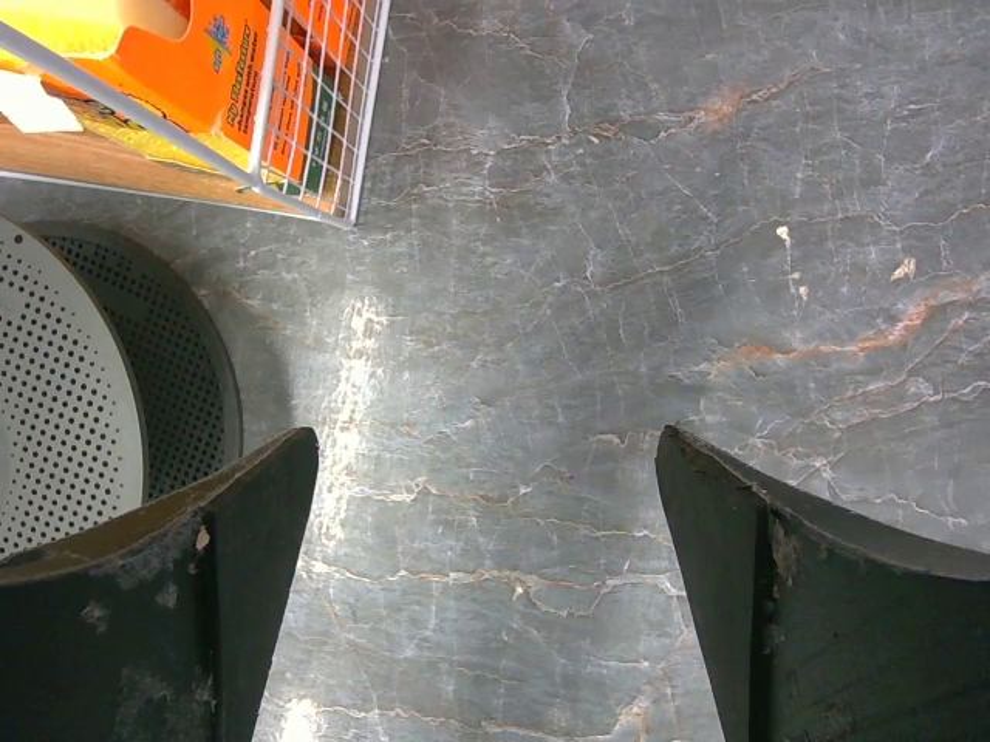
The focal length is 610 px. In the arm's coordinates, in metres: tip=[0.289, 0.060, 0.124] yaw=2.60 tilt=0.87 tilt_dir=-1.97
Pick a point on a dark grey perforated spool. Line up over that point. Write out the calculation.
Dark grey perforated spool: at (177, 354)
Going straight down, the gripper lands at: (528, 406)
Gap right in the picture ≈ -0.166 m
Gap up in the picture ≈ 0.023 m
Picture right, in the arm's axes = (cos(yaw), sin(yaw)) = (cos(2.60), sin(2.60)) = (-0.857, 0.516)
Picture up, in the arm's axes = (-sin(yaw), cos(yaw)) = (-0.516, -0.857)
Move = gap right × picture right + gap up × picture up = -0.166 × (-0.857, 0.516) + 0.023 × (-0.516, -0.857) = (0.130, -0.105) m
Target = tip + move = (0.289, 0.060) + (0.130, -0.105) = (0.419, -0.045) m
Distance to move = √(0.130² + (-0.105)²) = 0.167 m
Lined up before moving (within 0.02 m)? 0.167 ≥ 0.02, so no
